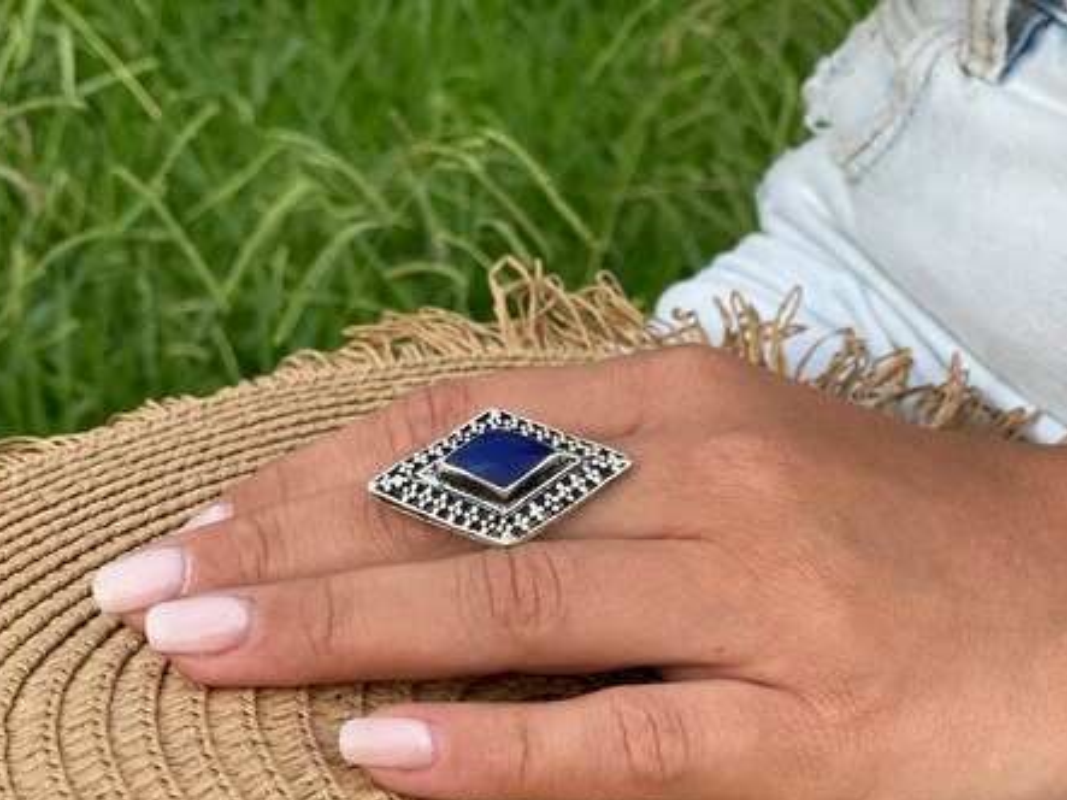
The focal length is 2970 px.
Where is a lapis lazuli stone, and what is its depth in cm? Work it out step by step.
Position in the image: (499, 459)
Edges: (441, 466), (555, 451)
Span in the image = sqrt((555 - 441)^2 + (466 - 451)^2) = 115 px
Real span ≈ 1.7 cm
Distance = focal length * real span / span in the image = 2970 * 1.7 / 115 = 43.9 cm
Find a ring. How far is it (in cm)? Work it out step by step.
Position in the image: (499, 478)
Edges: (369, 490), (629, 463)
Span in the image = sqrt((629 - 369)^2 + (490 - 463)^2) = 261 px
Real span ≈ 3.8 cm
Distance = focal length * real span / span in the image = 2970 * 3.8 / 261 = 43.2 cm
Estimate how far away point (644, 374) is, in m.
0.46
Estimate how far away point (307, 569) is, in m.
0.44
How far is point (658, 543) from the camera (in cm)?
42.8
